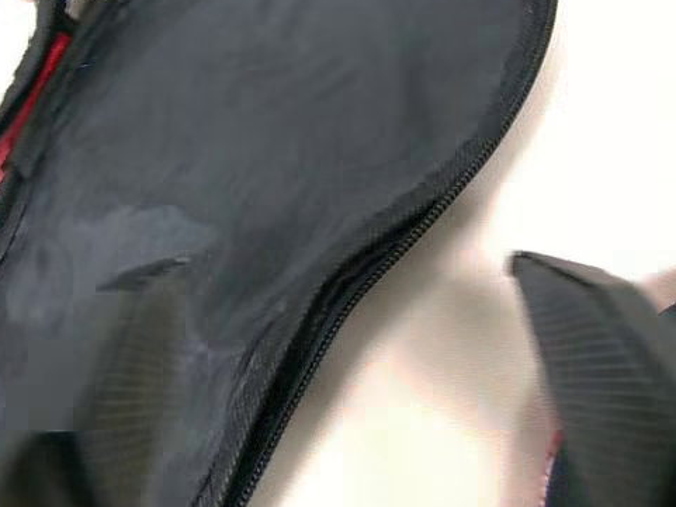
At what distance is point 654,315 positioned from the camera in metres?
0.078

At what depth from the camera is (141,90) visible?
211 mm

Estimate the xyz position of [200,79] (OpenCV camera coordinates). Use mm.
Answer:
(-53, -67, 207)

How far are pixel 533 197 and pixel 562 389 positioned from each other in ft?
0.317

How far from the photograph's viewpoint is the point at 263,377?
158 mm

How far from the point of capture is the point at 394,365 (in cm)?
16.6

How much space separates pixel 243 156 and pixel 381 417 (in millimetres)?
97

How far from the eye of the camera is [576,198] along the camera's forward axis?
17.6 cm

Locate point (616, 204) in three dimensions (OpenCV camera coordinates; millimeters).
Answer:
(84, -15, 174)

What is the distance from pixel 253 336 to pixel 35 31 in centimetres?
17.1

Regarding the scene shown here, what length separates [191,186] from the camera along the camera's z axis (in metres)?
0.192

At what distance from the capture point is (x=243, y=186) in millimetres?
187

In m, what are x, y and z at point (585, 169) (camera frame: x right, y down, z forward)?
(0.077, -0.027, 0.179)

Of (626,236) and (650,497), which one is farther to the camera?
(626,236)

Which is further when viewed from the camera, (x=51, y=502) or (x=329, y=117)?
(x=329, y=117)

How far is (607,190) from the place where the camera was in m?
0.176

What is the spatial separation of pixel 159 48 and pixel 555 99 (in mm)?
151

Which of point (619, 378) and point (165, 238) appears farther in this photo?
point (165, 238)

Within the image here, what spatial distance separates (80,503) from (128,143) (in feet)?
0.546

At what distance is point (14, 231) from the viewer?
19.8 centimetres

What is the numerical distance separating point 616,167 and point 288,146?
0.341 feet
